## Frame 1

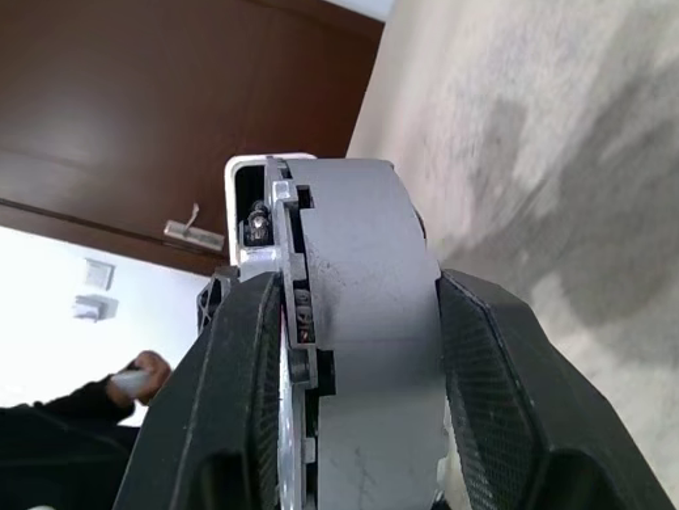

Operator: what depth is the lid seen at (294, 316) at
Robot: 9.5 cm
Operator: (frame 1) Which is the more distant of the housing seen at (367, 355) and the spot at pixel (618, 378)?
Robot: the spot at pixel (618, 378)
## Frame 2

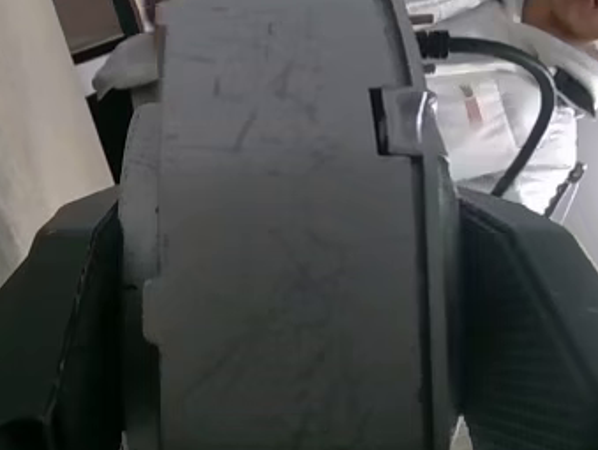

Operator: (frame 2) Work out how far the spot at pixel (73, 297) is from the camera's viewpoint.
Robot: 7.1 cm
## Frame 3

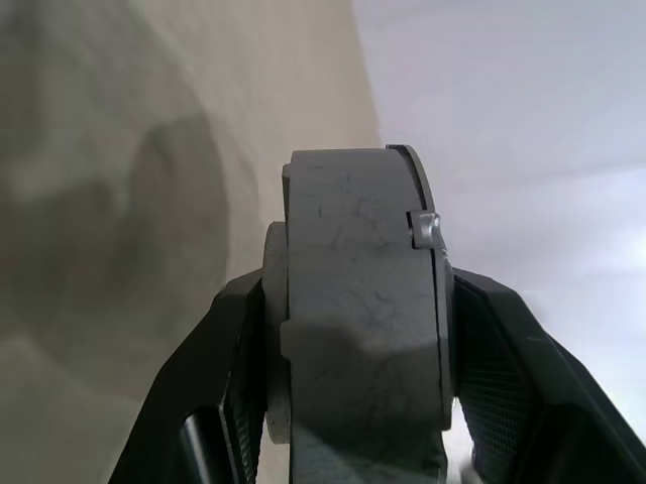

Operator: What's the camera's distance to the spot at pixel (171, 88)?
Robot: 13.8 cm
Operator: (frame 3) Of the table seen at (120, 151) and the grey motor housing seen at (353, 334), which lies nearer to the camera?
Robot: the grey motor housing
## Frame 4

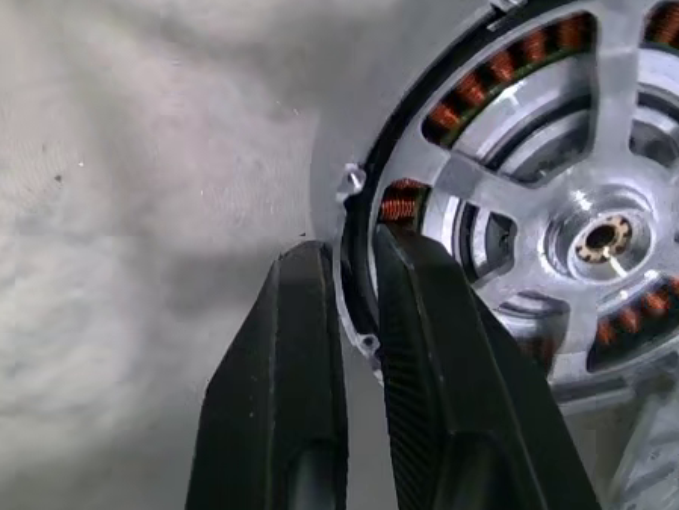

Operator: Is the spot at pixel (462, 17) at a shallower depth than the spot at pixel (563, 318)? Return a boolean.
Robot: true
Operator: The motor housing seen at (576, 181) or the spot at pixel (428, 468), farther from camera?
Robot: the motor housing seen at (576, 181)
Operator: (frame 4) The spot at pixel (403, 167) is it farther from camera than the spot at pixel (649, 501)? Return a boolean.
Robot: false
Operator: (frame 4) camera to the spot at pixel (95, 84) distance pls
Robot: 11.2 cm
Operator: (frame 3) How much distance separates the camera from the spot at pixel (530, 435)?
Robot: 6.1 cm
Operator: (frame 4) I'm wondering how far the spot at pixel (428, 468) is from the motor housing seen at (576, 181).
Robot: 6.1 cm
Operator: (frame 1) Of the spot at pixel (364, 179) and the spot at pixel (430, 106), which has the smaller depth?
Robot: the spot at pixel (364, 179)
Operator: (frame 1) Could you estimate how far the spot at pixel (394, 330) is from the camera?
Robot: 9.6 cm
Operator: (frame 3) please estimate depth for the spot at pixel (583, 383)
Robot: 6.2 cm
